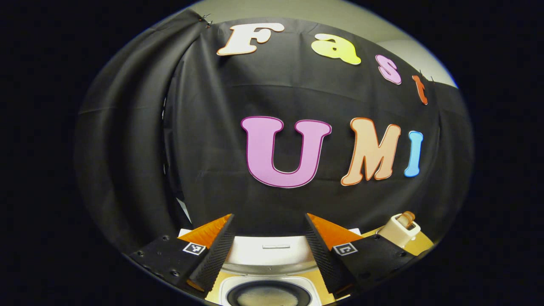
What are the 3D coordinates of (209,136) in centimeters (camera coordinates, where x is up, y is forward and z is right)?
(7.1, 41.0, -20.8)

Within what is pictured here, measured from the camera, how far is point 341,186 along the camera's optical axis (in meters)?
0.478

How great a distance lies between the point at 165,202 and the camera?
33.6 cm

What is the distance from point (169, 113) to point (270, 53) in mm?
433

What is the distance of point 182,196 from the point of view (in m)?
0.418

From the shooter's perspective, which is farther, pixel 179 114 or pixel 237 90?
pixel 237 90

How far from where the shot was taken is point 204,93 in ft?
1.242

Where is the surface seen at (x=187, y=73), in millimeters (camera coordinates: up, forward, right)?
(326, 317, -298)

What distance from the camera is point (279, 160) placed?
456 mm

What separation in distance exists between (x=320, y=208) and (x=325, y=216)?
0.225 ft

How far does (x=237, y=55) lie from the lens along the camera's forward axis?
37.0cm

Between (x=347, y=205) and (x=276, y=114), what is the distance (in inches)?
20.59

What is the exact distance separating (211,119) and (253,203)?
374mm

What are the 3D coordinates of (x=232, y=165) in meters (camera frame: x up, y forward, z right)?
(-0.040, 0.443, -0.137)

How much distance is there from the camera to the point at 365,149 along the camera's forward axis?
438 millimetres

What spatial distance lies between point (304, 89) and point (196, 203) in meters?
0.606

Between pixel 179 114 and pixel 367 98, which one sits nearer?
pixel 179 114

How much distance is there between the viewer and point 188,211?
432 mm

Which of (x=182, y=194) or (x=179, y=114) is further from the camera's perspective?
(x=182, y=194)

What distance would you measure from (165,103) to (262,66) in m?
0.365

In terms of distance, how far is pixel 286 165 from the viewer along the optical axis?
18.06 inches
